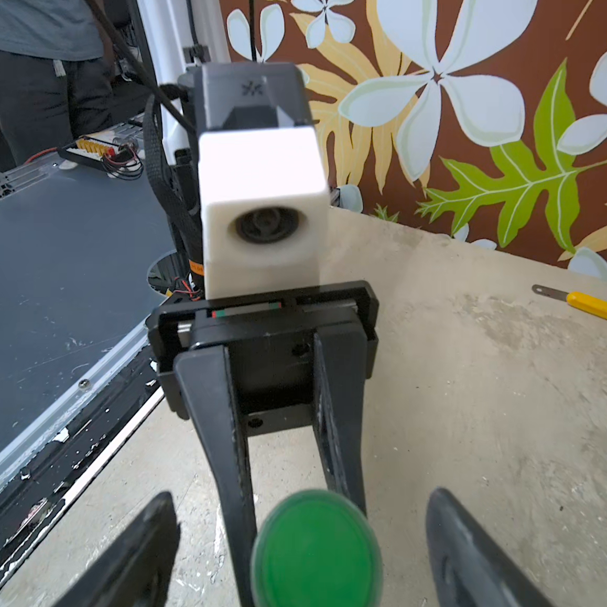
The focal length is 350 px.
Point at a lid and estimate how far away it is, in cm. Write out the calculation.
Location: (316, 557)
Endpoints: (252, 556), (380, 556)
Size in the image = 380 - 252 = 128 px
Actual size ~ 3.2 cm
Distance = focal length * actual size / size in the image = 350 * 3.2 / 128 = 8.8 cm
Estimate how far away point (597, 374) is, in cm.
38.1
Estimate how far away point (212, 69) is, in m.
0.095
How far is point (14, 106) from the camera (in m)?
0.910
